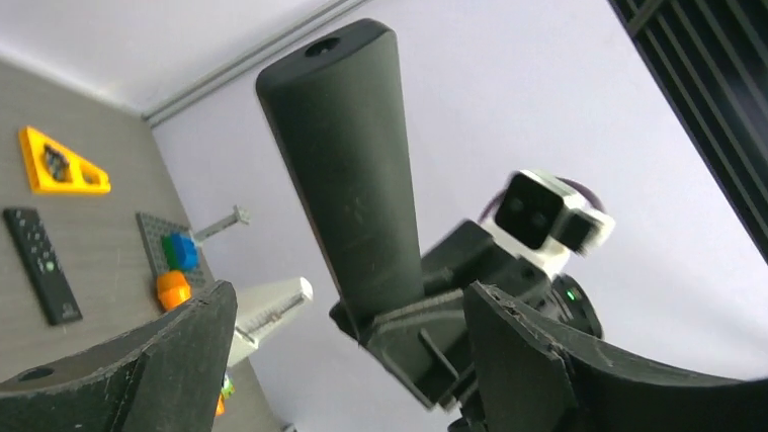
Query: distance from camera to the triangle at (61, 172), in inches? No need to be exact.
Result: The camera is 23 in from the triangle at (61, 172).
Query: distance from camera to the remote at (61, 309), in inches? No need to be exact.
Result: The camera is 20 in from the remote at (61, 309).
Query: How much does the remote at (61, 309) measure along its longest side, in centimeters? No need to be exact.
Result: Roughly 15 cm at its longest.
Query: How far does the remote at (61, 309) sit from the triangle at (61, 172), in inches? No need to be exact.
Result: I'd say 8 in.
